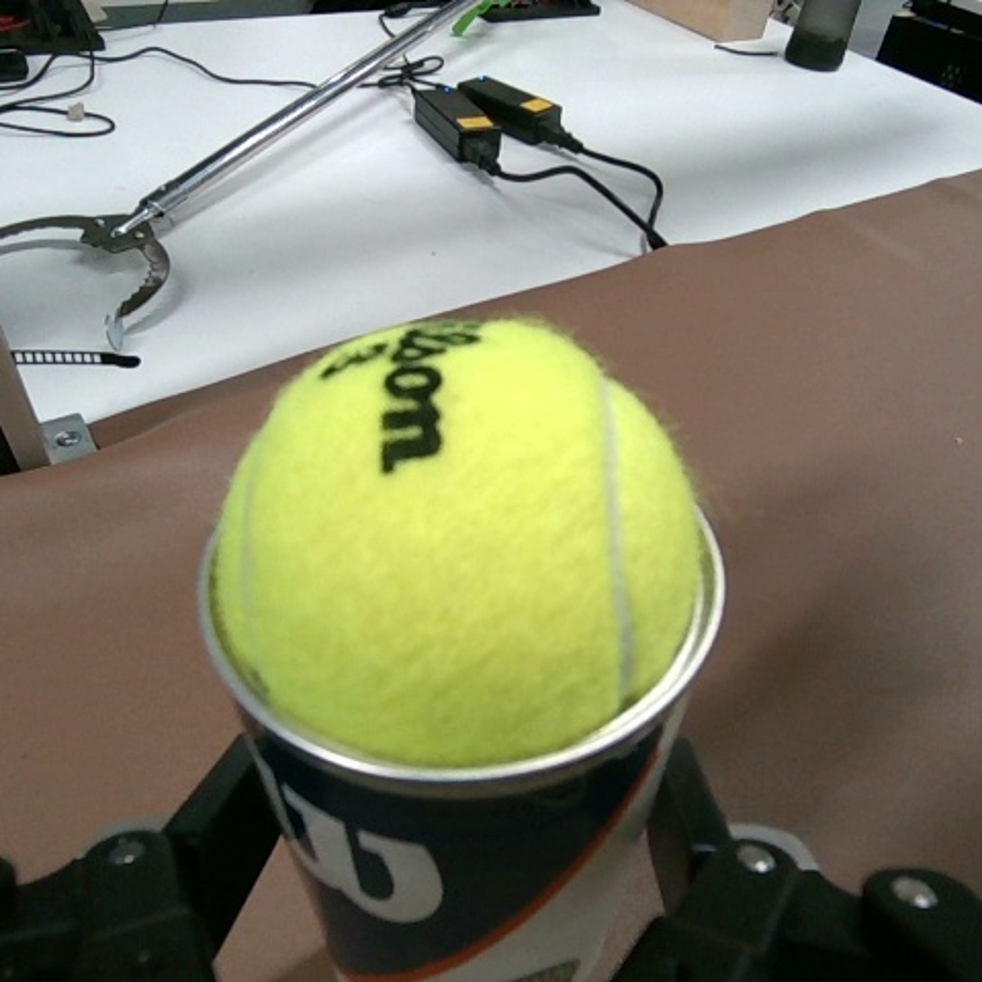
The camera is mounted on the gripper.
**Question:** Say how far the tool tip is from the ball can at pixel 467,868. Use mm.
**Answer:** 60 mm

